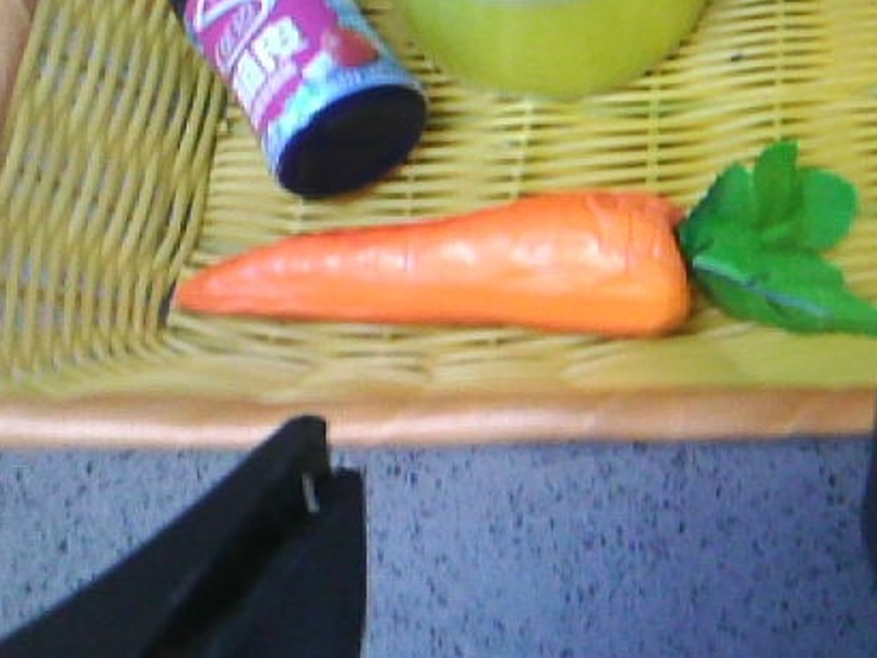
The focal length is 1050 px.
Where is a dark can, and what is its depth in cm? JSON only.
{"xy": [333, 108], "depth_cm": 28.1}
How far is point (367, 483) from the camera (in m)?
0.293
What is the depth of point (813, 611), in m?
0.276
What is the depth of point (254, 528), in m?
0.088
